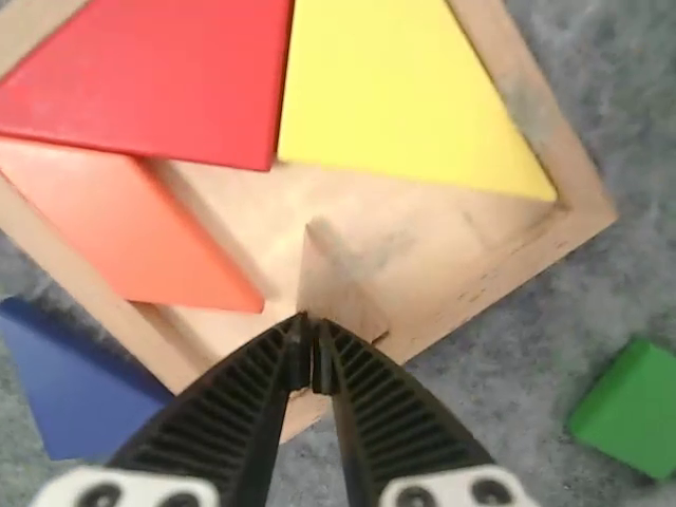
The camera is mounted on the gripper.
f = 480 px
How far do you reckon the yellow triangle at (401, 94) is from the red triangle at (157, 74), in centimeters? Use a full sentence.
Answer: The red triangle at (157, 74) lies at a distance from the yellow triangle at (401, 94) of about 5.6cm.
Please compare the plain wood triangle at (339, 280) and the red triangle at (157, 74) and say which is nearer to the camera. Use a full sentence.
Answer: Looking at the plain wood triangle at (339, 280) and the red triangle at (157, 74), what sits nearer the lens is the red triangle.
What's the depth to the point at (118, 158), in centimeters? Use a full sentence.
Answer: From where the picture was taken, the point at (118, 158) is about 11.5cm away.
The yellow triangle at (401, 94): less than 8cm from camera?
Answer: no
